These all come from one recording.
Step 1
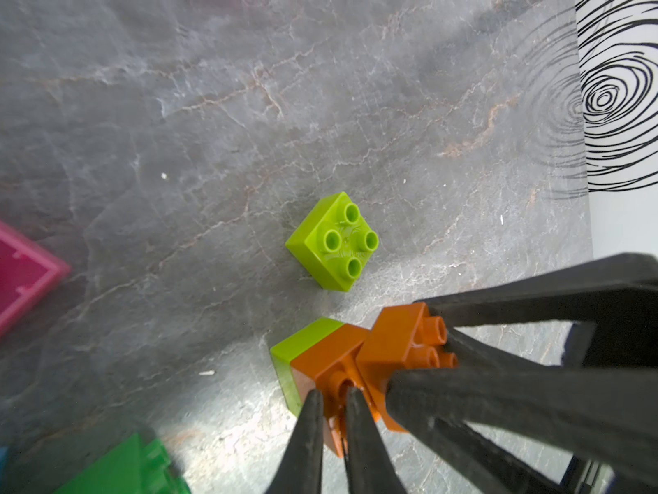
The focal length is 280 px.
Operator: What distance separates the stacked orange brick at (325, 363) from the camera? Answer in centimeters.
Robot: 9.9
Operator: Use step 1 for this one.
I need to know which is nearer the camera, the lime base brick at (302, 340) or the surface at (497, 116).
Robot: lime base brick at (302, 340)
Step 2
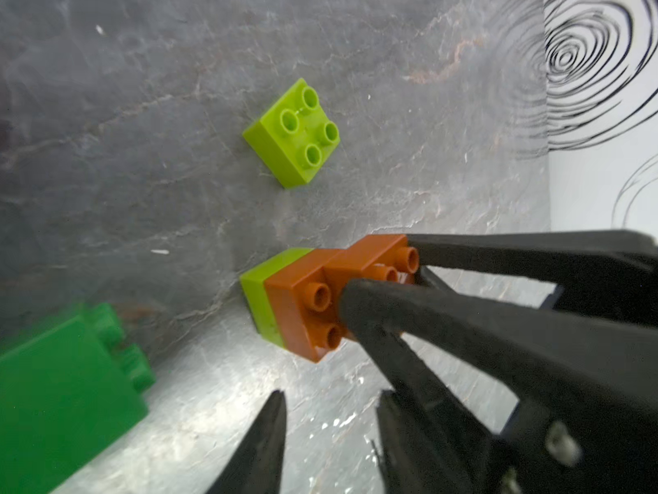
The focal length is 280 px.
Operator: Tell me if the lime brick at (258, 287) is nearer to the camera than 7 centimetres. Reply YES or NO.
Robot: NO
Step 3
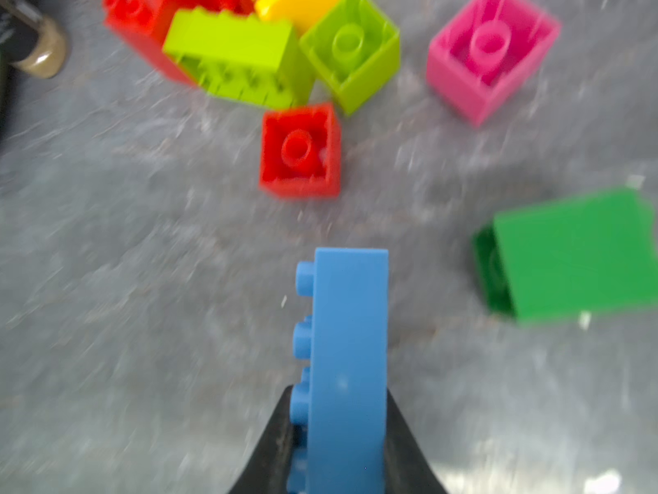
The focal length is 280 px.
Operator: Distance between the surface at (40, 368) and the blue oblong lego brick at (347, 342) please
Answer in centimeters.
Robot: 21.9
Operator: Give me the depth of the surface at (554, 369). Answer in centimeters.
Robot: 10.6
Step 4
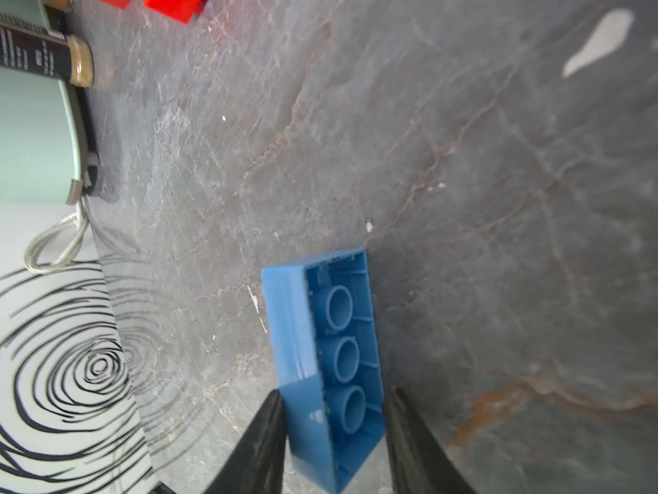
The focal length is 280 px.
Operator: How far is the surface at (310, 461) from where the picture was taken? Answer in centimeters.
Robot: 8.2
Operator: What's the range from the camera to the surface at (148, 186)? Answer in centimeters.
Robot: 21.8
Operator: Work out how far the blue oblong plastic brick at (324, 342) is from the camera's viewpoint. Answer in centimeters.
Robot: 8.5
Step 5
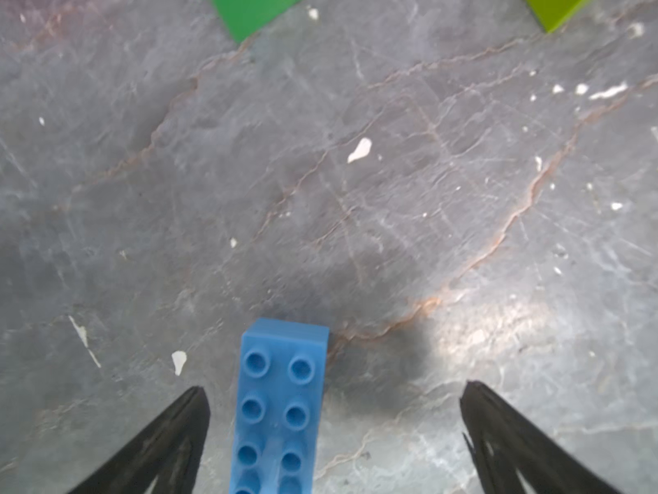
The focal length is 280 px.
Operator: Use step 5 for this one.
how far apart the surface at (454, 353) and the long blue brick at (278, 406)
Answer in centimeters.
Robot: 7.4
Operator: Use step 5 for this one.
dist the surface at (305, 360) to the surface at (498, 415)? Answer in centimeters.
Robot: 5.9
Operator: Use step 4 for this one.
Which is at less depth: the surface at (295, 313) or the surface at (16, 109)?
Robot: surface at (295, 313)
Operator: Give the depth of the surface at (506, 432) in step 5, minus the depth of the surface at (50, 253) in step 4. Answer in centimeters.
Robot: -30.8
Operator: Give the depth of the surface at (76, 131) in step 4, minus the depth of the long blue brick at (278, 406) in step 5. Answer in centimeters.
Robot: 17.3
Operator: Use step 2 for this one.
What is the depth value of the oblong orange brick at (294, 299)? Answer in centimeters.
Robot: 9.9
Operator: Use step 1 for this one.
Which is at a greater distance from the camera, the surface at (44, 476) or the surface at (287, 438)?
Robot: surface at (287, 438)
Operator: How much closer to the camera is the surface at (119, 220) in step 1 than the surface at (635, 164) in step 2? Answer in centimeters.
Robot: 36.2
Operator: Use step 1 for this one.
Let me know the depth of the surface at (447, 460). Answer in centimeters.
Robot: 8.3
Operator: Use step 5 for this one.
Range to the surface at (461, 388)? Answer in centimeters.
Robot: 11.7
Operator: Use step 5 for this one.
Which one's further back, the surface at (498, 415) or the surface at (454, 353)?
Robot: surface at (454, 353)
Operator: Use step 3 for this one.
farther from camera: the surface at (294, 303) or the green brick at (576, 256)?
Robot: surface at (294, 303)
